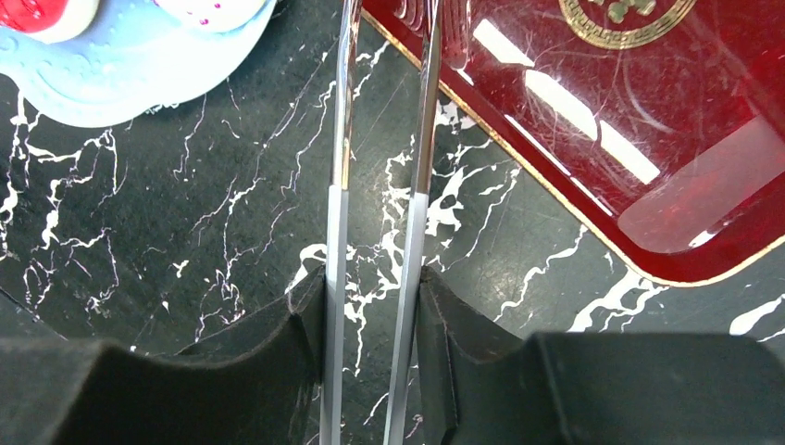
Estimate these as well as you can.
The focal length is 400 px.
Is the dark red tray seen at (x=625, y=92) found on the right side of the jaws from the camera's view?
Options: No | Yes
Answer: Yes
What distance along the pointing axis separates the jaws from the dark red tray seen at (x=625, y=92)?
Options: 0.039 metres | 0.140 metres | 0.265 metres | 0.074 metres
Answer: 0.074 metres
